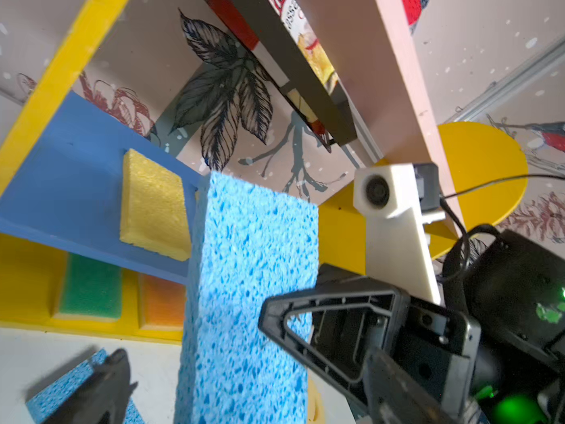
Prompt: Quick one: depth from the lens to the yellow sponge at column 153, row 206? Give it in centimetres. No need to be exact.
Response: That's 28 cm.

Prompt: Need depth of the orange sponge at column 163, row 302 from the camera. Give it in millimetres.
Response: 378 mm or so.

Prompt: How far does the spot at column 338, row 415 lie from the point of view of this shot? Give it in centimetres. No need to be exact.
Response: Roughly 66 cm.

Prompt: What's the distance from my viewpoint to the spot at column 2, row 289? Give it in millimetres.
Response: I'd say 240 mm.

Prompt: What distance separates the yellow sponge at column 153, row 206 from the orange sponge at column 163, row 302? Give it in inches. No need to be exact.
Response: Roughly 7 in.

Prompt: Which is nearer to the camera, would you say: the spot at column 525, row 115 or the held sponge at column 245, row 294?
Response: That would be the held sponge at column 245, row 294.

